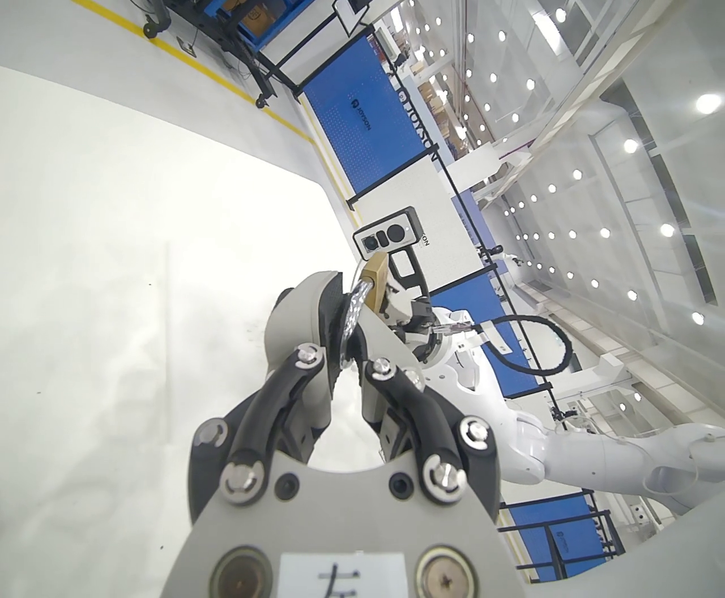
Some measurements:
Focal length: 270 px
The distance from the camera to point [641, 245] is 4.02m.
The distance from the camera to point [94, 312] is 0.20m.
The distance from the camera to point [351, 395] is 0.48m.
The distance from the camera to point [615, 222] is 4.29m.
The distance from the camera to point [626, 302] is 4.84m.
The distance from the camera to point [189, 107] is 1.43m.
